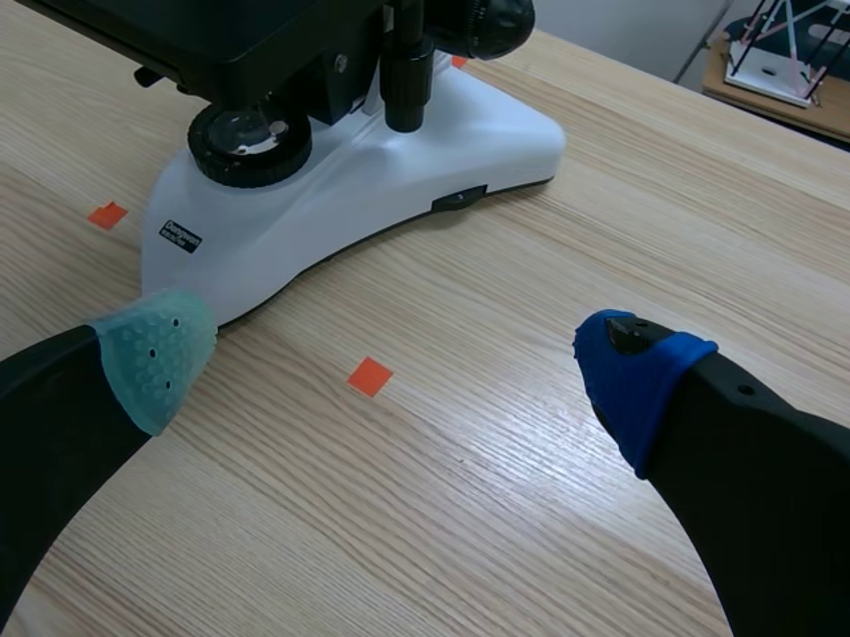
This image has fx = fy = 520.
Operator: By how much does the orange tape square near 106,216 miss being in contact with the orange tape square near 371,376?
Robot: About 19.5 cm
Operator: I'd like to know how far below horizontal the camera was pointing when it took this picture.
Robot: About 60°
